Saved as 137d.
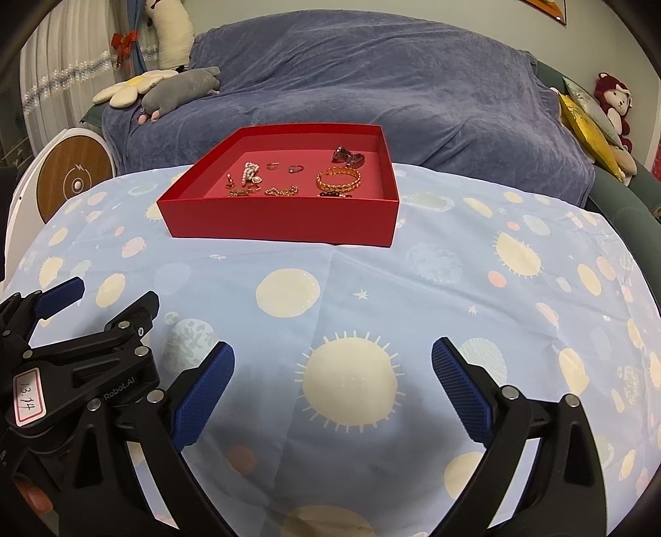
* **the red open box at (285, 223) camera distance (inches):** 9
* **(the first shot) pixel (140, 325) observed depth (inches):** 4
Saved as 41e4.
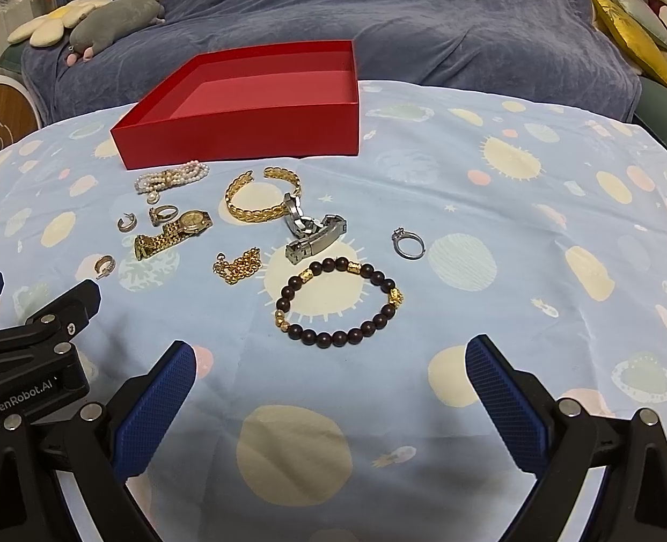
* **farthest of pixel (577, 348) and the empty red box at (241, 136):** empty red box at (241, 136)
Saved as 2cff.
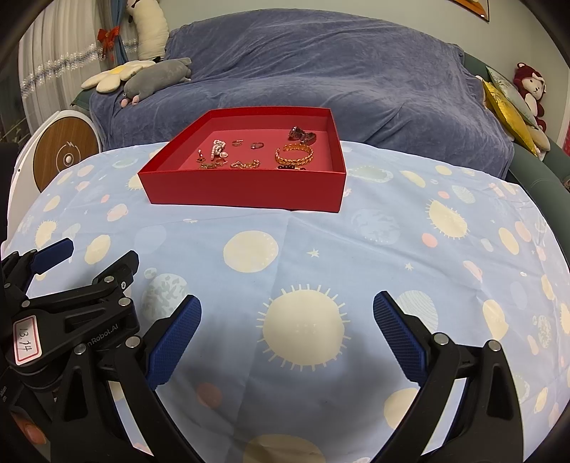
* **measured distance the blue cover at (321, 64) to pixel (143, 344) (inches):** 48
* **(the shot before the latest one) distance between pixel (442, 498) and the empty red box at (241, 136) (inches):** 11
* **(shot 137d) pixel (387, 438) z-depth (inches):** 5
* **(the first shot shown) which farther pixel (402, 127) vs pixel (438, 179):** pixel (402, 127)
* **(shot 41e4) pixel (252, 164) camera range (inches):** 11
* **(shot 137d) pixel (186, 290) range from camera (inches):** 8
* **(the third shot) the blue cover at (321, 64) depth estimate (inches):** 34
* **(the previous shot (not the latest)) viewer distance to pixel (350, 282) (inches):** 8
